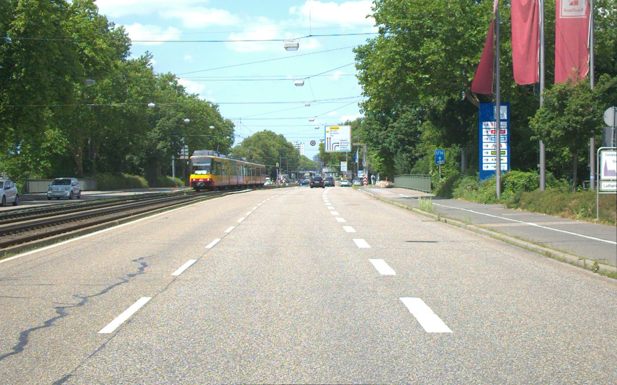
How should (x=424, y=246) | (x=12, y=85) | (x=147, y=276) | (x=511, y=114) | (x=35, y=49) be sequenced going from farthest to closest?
1. (x=12, y=85)
2. (x=35, y=49)
3. (x=511, y=114)
4. (x=424, y=246)
5. (x=147, y=276)

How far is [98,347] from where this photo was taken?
369 inches

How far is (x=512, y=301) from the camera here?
12984 mm

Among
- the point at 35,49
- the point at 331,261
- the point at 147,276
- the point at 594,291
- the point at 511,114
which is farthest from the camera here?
the point at 35,49

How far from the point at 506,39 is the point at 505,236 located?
23.6 meters

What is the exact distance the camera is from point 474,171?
5811cm

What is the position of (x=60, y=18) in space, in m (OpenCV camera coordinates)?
(-15.45, -10.64, 69.29)

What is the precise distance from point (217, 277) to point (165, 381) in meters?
7.90

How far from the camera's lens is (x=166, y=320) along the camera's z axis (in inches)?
443

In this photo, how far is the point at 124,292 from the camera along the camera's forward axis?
45.0 ft

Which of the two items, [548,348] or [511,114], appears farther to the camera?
[511,114]

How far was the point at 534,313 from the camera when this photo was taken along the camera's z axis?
11746mm

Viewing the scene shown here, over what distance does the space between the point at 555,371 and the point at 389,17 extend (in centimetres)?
4983

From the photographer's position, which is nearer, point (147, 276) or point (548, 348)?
point (548, 348)

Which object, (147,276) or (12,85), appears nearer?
(147,276)

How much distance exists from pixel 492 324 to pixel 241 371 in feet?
11.3

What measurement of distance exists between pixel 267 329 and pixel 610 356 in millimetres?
3247

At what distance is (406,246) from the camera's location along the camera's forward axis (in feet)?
73.7

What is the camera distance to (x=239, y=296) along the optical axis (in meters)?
13.3

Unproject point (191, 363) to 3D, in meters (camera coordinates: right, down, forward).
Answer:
(-0.91, 1.37, 8.65)

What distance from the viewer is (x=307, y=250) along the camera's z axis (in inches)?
832

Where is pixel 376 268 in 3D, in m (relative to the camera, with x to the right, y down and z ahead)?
(1.10, 1.24, 17.22)

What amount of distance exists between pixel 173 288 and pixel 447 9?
137 ft
